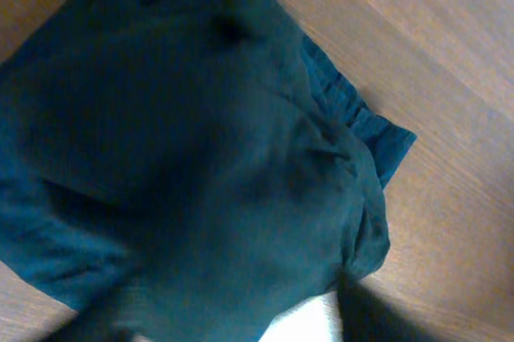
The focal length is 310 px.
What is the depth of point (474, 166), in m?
0.35
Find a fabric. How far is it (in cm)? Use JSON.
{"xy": [148, 143], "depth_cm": 20.0}
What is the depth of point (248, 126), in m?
0.21
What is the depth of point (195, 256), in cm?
20.0
